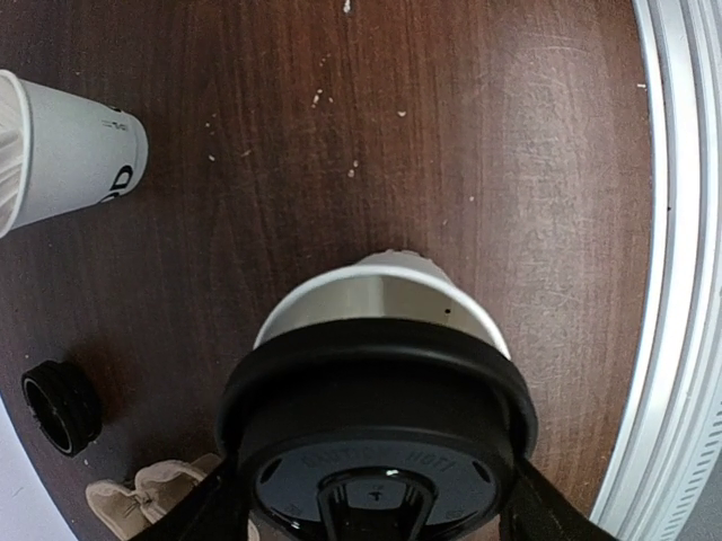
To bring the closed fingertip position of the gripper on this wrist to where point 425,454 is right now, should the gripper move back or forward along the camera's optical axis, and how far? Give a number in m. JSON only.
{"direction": "back", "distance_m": 0.026}

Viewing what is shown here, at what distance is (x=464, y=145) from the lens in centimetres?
19.7

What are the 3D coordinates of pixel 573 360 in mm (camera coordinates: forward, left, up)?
(219, -131, -51)

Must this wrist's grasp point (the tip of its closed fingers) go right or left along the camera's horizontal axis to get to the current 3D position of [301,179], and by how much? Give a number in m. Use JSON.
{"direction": "left", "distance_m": 0.041}

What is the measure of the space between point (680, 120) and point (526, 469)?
0.772ft

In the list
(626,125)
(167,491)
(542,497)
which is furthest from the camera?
(167,491)

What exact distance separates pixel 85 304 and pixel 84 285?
0.056 feet

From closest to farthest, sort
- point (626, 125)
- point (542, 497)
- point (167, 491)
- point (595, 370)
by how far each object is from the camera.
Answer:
point (542, 497) < point (626, 125) < point (595, 370) < point (167, 491)

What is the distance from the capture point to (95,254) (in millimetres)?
246

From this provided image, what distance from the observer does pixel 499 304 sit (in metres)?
0.217

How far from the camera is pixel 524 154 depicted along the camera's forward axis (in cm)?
19.3

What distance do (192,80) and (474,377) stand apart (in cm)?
24.1

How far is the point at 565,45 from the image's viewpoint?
17.2cm

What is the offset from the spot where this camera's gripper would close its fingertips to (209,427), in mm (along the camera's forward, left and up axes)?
(177, 131, -64)

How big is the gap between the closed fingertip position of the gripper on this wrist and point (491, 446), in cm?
4.0

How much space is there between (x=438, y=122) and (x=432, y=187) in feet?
0.122

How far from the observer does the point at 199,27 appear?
19.4 centimetres

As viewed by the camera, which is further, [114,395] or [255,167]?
[114,395]

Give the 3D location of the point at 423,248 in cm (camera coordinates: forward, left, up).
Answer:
(21.5, -3.0, 1.9)

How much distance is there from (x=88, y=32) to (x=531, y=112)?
33.5cm

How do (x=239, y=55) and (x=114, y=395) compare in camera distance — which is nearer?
(x=239, y=55)

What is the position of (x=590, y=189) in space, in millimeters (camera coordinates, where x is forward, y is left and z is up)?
(192, -128, 54)

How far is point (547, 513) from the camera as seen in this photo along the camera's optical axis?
0.203 ft

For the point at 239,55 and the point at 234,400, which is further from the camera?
the point at 239,55

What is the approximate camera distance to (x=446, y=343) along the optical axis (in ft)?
0.237

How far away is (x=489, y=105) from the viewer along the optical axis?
0.620 feet
